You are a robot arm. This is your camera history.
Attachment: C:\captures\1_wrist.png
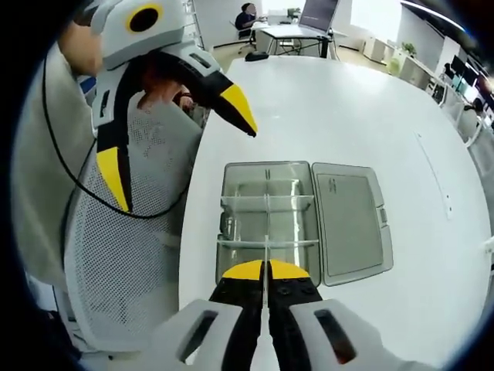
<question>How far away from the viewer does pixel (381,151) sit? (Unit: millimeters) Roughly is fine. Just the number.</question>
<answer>270</answer>
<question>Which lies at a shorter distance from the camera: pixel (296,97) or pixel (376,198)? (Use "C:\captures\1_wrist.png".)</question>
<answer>pixel (376,198)</answer>
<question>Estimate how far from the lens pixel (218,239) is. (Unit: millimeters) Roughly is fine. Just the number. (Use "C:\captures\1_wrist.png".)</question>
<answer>177</answer>
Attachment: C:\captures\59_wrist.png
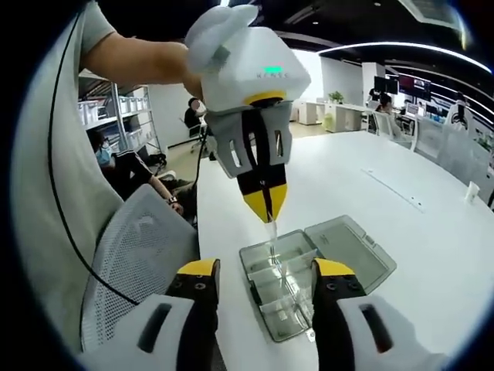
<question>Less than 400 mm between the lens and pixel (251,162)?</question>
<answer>yes</answer>
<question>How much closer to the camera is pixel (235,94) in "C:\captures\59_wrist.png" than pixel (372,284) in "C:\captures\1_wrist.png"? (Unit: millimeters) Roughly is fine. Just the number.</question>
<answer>88</answer>
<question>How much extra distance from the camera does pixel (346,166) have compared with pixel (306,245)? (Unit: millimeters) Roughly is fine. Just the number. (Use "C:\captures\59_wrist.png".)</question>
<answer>288</answer>
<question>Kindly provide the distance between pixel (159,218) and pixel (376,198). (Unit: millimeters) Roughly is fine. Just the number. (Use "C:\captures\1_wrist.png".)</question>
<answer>354</answer>
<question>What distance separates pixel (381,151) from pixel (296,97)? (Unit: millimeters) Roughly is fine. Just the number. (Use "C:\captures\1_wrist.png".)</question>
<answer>243</answer>
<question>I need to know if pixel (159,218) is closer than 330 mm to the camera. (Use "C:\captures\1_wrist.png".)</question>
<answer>yes</answer>
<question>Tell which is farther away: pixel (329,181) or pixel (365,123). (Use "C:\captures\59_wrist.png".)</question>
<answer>pixel (365,123)</answer>
